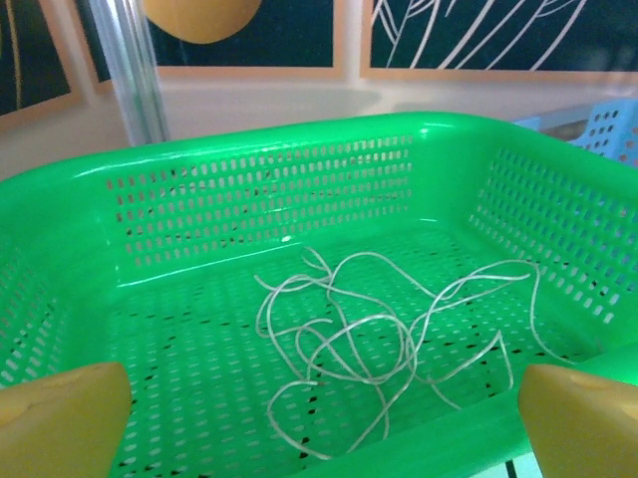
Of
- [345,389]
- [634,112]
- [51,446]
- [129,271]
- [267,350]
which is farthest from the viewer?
[634,112]

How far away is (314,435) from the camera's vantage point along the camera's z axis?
19.8 cm

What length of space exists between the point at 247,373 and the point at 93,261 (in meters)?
0.14

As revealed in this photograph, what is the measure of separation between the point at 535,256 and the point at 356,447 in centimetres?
18.8

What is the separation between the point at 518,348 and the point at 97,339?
0.27 metres

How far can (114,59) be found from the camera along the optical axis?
1.453 ft

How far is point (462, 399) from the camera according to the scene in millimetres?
215

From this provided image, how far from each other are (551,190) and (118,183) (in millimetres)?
302

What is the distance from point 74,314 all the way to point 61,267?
0.100 ft

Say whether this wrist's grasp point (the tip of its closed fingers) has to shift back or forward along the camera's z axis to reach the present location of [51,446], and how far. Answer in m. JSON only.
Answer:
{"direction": "back", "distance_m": 0.025}

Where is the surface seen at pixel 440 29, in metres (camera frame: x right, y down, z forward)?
(0.131, -0.226, 0.416)

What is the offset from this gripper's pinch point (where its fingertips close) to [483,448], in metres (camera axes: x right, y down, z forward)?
(0.043, 0.021, 0.010)

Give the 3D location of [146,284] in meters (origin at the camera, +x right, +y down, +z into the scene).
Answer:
(-0.127, 0.032, 0.293)

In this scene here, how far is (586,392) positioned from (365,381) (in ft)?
0.51

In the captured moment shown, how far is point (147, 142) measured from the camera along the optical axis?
0.51 meters

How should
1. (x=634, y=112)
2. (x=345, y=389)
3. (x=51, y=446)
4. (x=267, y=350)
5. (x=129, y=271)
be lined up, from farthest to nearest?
(x=634, y=112) > (x=129, y=271) > (x=267, y=350) > (x=345, y=389) > (x=51, y=446)

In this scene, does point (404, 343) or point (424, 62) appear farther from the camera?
point (424, 62)

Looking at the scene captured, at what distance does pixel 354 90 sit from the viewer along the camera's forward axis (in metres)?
0.46

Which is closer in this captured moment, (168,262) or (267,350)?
(267,350)

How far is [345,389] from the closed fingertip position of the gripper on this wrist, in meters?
0.14

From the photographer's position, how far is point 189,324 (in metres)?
0.26

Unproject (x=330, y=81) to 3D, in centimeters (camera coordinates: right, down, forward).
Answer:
(1.6, -18.8, 46.1)

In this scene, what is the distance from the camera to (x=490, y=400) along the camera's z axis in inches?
4.58

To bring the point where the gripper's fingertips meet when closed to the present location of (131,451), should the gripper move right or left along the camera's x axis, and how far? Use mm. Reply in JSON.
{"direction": "left", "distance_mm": 93}

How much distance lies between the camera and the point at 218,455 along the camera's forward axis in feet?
0.62

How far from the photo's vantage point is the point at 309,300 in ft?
0.93

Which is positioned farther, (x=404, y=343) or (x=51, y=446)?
(x=404, y=343)
